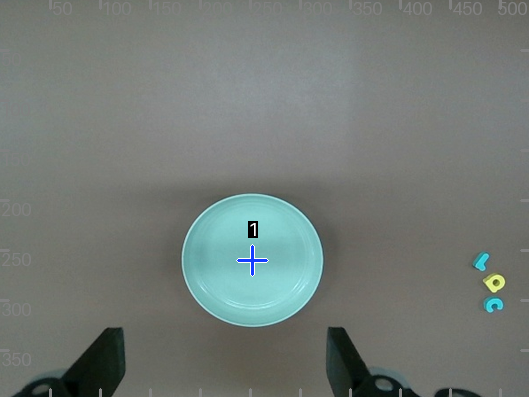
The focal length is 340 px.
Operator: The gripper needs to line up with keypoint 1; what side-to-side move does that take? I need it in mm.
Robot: right by 15 mm
